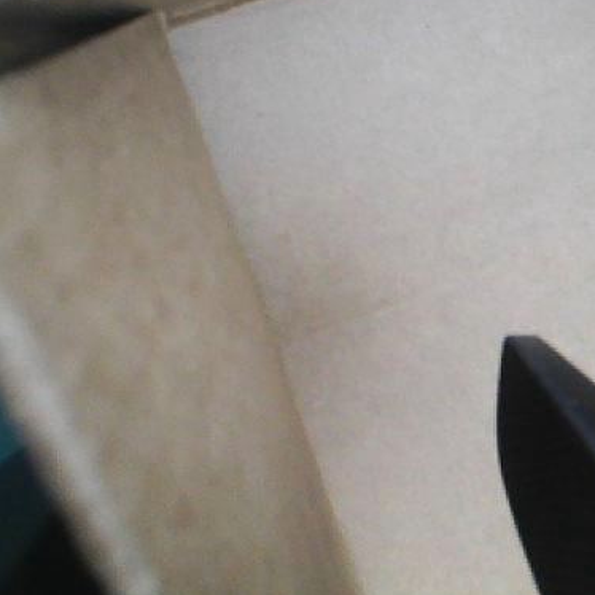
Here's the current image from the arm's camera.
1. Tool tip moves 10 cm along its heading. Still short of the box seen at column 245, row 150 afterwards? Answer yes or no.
No.
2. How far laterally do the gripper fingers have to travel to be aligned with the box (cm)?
Should be 1.8 cm to the left.
